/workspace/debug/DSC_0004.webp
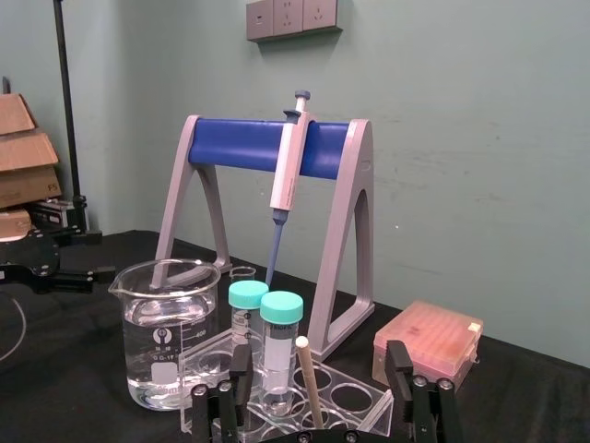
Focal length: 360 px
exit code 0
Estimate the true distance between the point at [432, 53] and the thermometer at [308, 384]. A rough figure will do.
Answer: ~741 mm
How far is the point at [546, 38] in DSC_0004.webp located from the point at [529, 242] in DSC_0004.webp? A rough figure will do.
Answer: ~357 mm
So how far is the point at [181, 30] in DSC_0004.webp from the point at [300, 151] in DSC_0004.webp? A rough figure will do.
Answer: ~918 mm
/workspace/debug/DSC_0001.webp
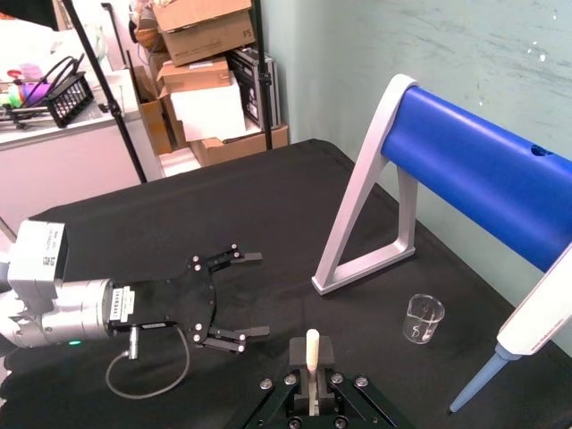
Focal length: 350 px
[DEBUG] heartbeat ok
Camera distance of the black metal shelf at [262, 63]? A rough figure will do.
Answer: ~990 mm
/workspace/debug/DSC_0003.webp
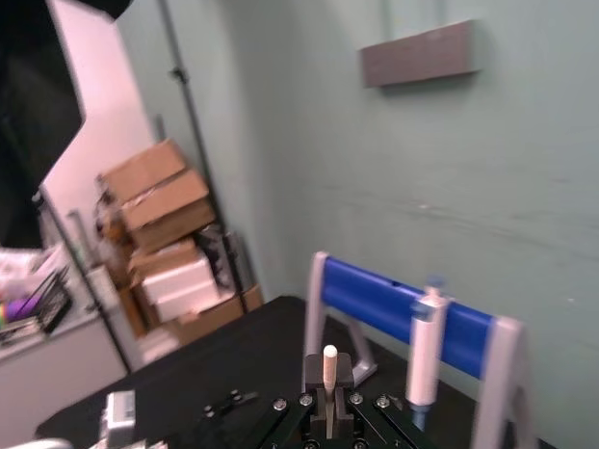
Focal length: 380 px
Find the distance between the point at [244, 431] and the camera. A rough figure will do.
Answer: ~625 mm
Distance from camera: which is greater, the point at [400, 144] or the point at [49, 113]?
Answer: the point at [49, 113]
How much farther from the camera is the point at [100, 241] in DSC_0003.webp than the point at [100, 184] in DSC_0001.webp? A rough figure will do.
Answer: 1262 mm
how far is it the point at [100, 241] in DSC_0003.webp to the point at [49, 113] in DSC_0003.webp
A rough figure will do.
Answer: ~1511 mm
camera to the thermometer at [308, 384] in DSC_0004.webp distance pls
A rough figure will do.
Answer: ~161 mm
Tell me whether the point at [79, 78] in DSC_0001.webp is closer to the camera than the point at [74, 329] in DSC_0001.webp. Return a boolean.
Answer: false
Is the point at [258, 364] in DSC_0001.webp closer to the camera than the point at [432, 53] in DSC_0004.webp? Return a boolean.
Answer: true
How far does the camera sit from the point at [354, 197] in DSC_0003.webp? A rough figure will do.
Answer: ~1087 mm
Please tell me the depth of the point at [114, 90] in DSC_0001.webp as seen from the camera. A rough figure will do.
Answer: ~1181 mm
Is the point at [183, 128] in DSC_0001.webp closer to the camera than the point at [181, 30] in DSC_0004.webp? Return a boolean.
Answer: false
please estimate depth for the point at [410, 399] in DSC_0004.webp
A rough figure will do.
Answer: ~147 mm
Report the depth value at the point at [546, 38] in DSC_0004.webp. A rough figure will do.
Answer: ~612 mm
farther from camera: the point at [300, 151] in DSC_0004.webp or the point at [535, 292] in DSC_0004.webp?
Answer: the point at [535, 292] in DSC_0004.webp
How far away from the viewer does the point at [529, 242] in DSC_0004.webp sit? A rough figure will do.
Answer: ~679 mm
